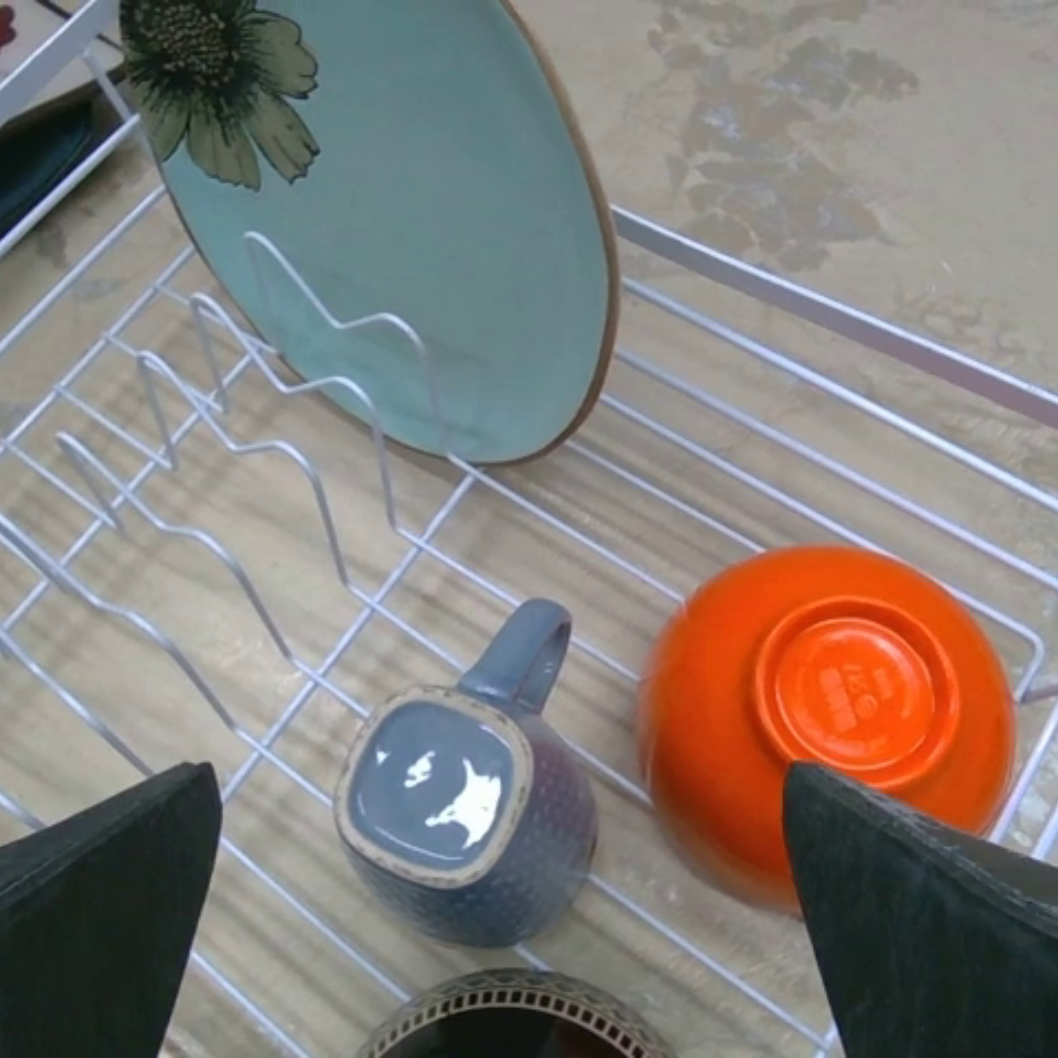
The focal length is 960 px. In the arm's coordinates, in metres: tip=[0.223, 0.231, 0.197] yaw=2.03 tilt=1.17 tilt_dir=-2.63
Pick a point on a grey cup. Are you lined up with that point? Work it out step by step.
Grey cup: pixel (463, 805)
Spot straight below the gripper: (546, 845)
Error right in the picture ≈ -0.017 m
Error up in the picture ≈ 0.008 m
Picture right, in the arm's axes = (cos(yaw), sin(yaw)) = (cos(2.03), sin(2.03)) = (-0.443, 0.896)
Picture up, in the arm's axes = (-sin(yaw), cos(yaw)) = (-0.896, -0.443)
Move = error right * picture right + error up * picture up = -0.017 * (-0.443, 0.896) + 0.008 * (-0.896, -0.443) = (0.000, -0.019) m
Goal = tip + move = (0.223, 0.231) + (0.000, -0.019) = (0.223, 0.212) m
Length of the move = sqrt(0.000^2 + (-0.019)^2) = 0.019 m
Lined up (within 0.02 m)? 0.019 < 0.02, so yes
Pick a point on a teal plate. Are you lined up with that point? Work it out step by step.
Teal plate: pixel (360, 131)
Spot straight below the gripper: (546, 845)
Error right in the picture ≈ -0.049 m
Error up in the picture ≈ 0.208 m
Picture right, in the arm's axes = (cos(yaw), sin(yaw)) = (cos(2.03), sin(2.03)) = (-0.443, 0.896)
Picture up, in the arm's axes = (-sin(yaw), cos(yaw)) = (-0.896, -0.443)
Move = error right * picture right + error up * picture up = -0.049 * (-0.443, 0.896) + 0.208 * (-0.896, -0.443) = (-0.165, -0.136) m
Goal = tip + move = (0.223, 0.231) + (-0.165, -0.136) = (0.058, 0.095) m
Length of the move = sqrt((-0.165)^2 + (-0.136)^2) = 0.214 m
Lined up (within 0.02 m)? 0.214 >= 0.02, so no
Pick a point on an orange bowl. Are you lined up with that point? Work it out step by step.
Orange bowl: pixel (821, 662)
Spot straight below the gripper: (546, 845)
Error right in the picture ≈ 0.071 m
Error up in the picture ≈ 0.046 m
Picture right, in the arm's axes = (cos(yaw), sin(yaw)) = (cos(2.03), sin(2.03)) = (-0.443, 0.896)
Picture up, in the arm's axes = (-sin(yaw), cos(yaw)) = (-0.896, -0.443)
Move = error right * picture right + error up * picture up = 0.071 * (-0.443, 0.896) + 0.046 * (-0.896, -0.443) = (-0.073, 0.043) m
Goal = tip + move = (0.223, 0.231) + (-0.073, 0.043) = (0.150, 0.274) m
Length of the move = sqrt((-0.073)^2 + 0.043^2) = 0.085 m
Lined up (within 0.02 m)? 0.085 >= 0.02, so no
